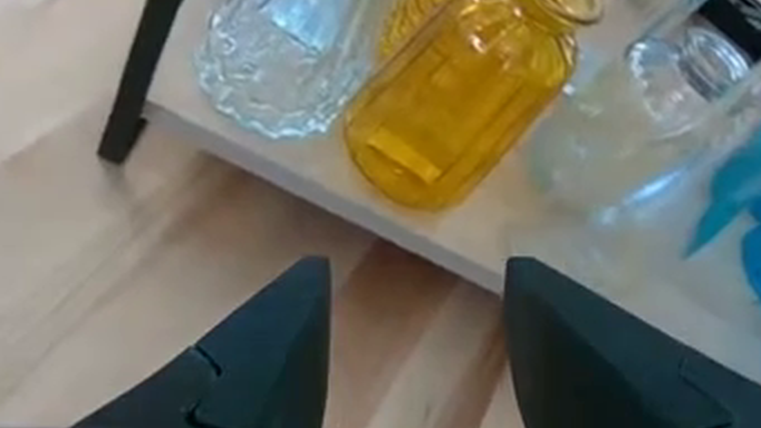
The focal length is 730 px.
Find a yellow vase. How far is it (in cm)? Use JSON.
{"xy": [449, 103], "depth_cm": 27.7}
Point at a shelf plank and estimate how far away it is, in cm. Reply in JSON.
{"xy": [706, 313], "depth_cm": 37.1}
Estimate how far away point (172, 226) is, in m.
0.30
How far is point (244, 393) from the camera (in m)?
0.06
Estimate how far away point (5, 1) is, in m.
0.33
